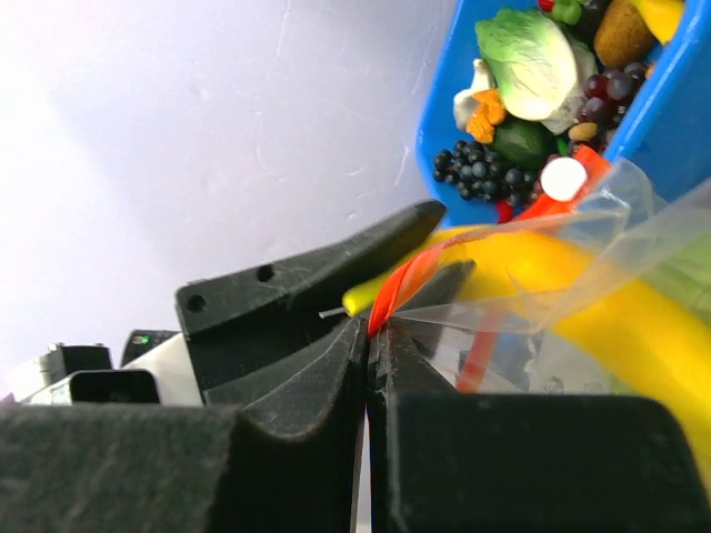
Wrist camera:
Out of pixel (443,281) and pixel (10,229), the one further from the camera is pixel (10,229).
The difference in camera distance, pixel (370,177) minus pixel (666,488), is 64.4 centimeters.
Depth-wise, of pixel (563,26) and pixel (170,250), the nearer is pixel (563,26).
Seen from the camera, pixel (372,84) lies at a depth of 65.6 centimeters.
The Euclidean distance from pixel (372,84) to pixel (666,488) measures 67.9 centimeters.
